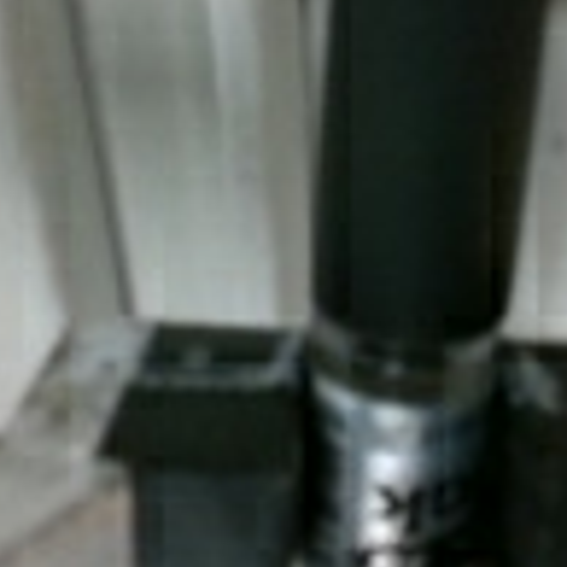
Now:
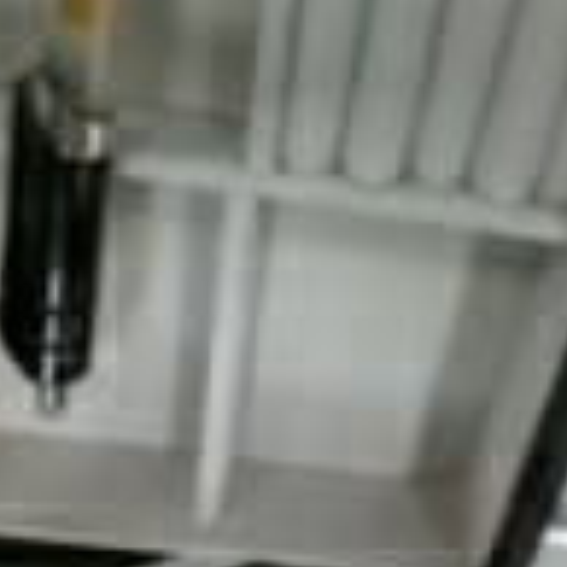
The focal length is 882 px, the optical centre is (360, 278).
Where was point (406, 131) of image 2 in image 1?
out of view
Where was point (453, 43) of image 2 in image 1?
out of view
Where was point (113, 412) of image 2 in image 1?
out of view
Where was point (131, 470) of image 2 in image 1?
out of view
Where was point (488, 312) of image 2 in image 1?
out of view
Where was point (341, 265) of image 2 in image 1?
out of view
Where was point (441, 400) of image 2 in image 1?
out of view
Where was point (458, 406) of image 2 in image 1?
out of view
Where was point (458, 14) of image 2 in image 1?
out of view
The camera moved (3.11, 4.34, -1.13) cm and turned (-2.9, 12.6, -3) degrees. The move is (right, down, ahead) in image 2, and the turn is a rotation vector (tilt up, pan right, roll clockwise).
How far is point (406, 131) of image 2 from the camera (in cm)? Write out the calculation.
In image 1: out of view, so can't triangulate
Depth ≈ 13.3 cm
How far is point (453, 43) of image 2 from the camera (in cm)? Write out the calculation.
In image 1: out of view, so can't triangulate
Depth ≈ 12.6 cm
